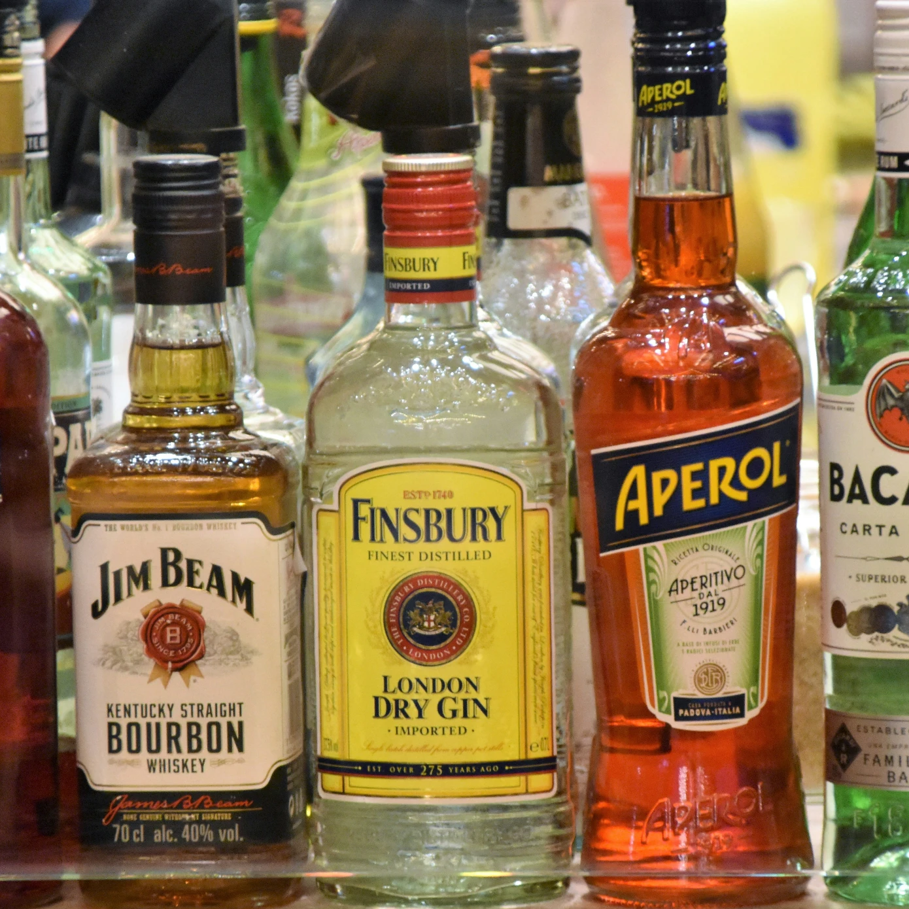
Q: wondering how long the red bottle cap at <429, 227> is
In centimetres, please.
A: I'd guess 5.1 cm.
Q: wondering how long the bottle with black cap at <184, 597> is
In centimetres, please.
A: I'd guess 26.0 cm.
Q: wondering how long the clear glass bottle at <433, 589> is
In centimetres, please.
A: I'd guess 25.7 cm.
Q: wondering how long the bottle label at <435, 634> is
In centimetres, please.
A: I'd guess 11.6 cm.
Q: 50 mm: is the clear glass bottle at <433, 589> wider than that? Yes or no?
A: yes
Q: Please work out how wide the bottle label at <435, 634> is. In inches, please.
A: The bottle label at <435, 634>: about 3.2 in.
